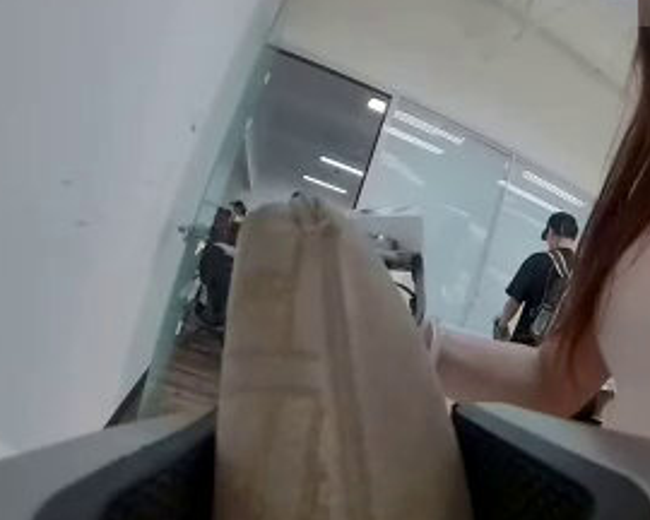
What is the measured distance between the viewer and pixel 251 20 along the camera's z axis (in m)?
1.517

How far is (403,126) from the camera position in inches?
102.93

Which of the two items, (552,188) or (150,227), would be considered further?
(552,188)

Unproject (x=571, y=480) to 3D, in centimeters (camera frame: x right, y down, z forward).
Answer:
(4.0, 3.7, 4.8)

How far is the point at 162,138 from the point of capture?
1.074 meters

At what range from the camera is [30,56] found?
1.231 feet

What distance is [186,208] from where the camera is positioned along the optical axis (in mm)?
1767

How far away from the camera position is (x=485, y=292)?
293.8 cm

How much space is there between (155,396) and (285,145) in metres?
1.967

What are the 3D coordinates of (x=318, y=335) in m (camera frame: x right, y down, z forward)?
(-0.001, 0.017, 0.079)

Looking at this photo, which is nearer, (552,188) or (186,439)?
(186,439)

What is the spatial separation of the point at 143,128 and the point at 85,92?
34.9 centimetres

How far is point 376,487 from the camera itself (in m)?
0.065

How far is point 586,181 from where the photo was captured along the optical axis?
110.40 inches

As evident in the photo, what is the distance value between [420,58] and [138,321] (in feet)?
8.445

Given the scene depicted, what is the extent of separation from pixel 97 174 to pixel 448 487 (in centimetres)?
88.8

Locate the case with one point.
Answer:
(316, 511)

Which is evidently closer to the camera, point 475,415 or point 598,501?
point 598,501
